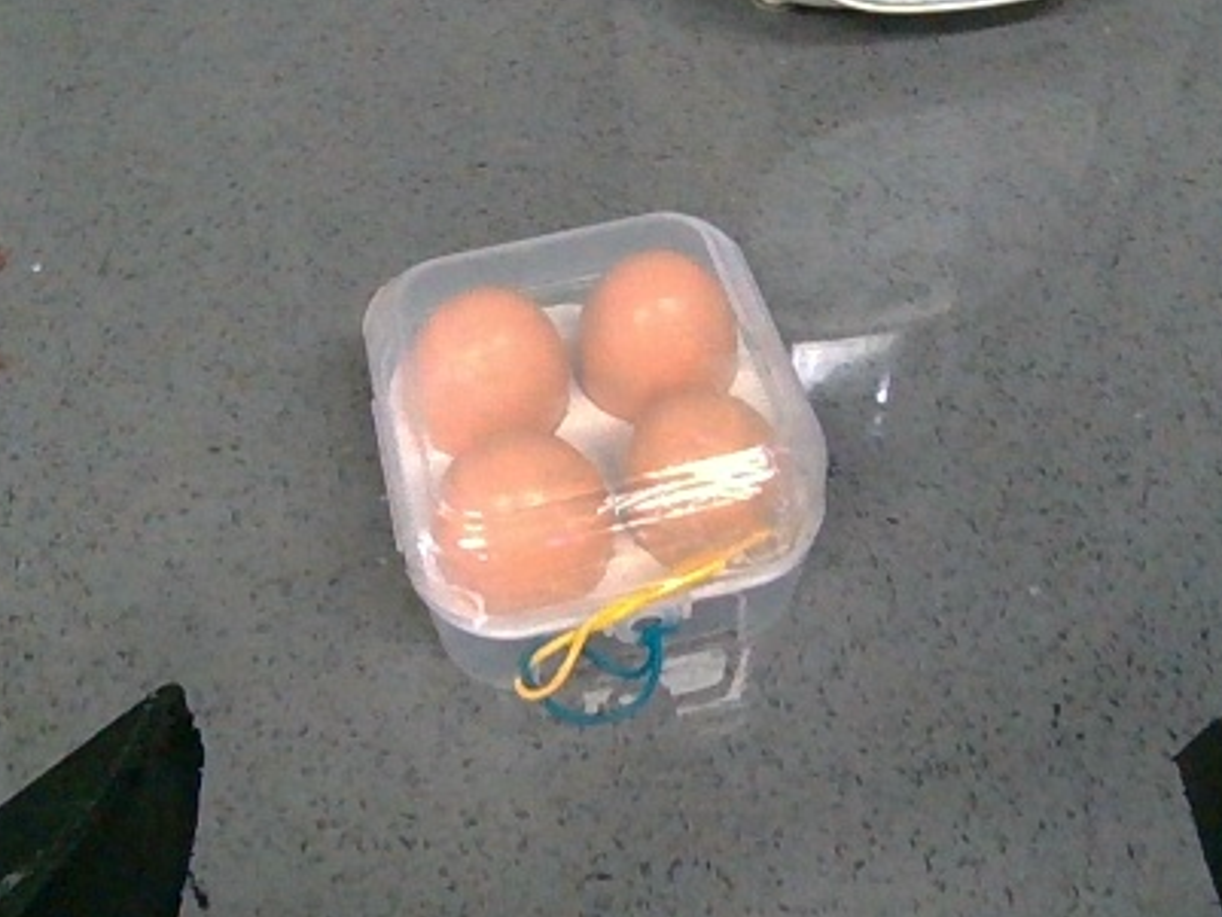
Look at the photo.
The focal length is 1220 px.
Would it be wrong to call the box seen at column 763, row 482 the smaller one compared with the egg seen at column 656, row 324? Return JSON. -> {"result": "yes"}
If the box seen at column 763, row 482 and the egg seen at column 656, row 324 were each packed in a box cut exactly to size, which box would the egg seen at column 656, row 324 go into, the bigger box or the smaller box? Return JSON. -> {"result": "the smaller box"}
